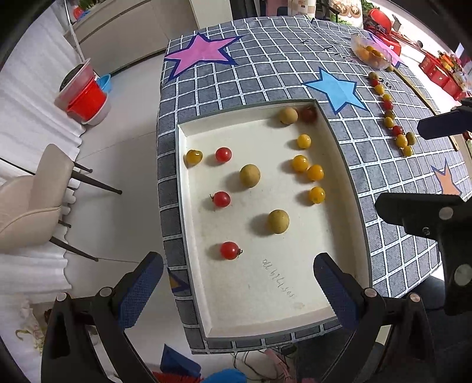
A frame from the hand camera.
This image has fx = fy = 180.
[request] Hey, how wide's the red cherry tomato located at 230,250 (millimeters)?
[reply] Approximately 21 millimeters
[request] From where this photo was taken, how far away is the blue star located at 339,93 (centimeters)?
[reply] Approximately 25.5 centimeters
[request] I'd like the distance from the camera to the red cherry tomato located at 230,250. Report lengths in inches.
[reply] Approximately 7.8 inches
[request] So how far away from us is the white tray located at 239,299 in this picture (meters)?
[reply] Approximately 0.200 meters
